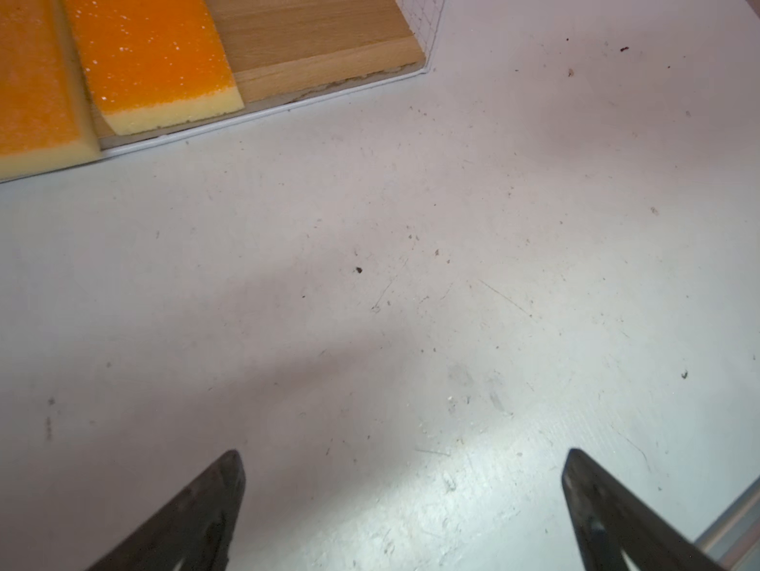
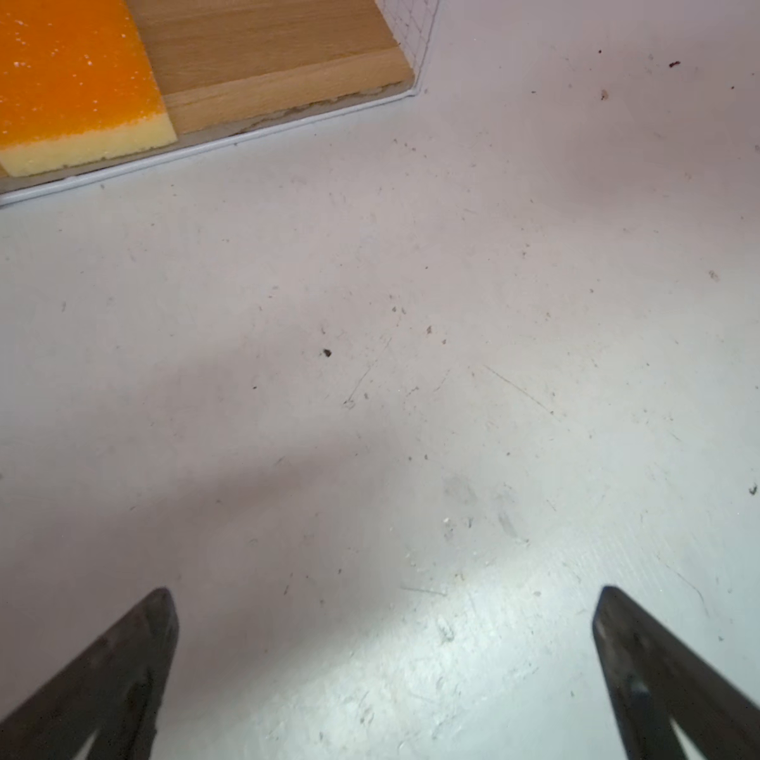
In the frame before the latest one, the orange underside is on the left.
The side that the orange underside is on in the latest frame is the left.
